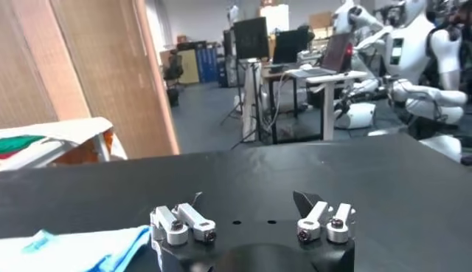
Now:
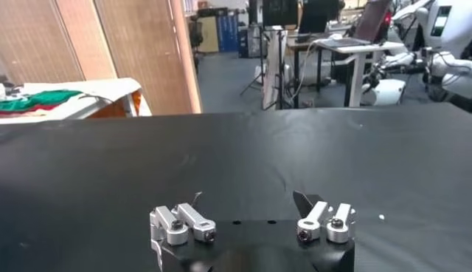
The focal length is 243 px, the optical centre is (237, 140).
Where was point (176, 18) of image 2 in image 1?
[149, 55]
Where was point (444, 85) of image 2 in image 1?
[408, 108]
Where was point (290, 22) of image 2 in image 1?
[262, 55]
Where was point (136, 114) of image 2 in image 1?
[107, 155]
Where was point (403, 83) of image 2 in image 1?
[373, 106]
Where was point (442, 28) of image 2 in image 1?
[398, 57]
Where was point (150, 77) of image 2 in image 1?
[125, 114]
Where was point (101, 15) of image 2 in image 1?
[73, 56]
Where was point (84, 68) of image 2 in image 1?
[56, 107]
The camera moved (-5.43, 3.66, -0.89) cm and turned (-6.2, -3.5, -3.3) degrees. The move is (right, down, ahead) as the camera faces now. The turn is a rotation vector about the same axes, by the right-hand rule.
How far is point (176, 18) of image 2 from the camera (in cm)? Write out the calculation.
Match in image 1: (149, 55)
Lens distortion: small
Corrected for the turn = (149, 55) rotated by (6.2, 3.5, 3.3) degrees = (168, 22)
Shift in x = 168 - 176 = -8 px, too small to triangulate
Estimated depth ≈ 165.5 cm
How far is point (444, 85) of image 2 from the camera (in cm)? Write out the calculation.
Match in image 1: (408, 108)
Lens distortion: small
Corrected for the turn = (408, 108) rotated by (6.2, 3.5, 3.3) degrees = (437, 90)
Shift in x = 437 - 444 = -7 px, too small to triangulate
Estimated depth ≈ 155.9 cm
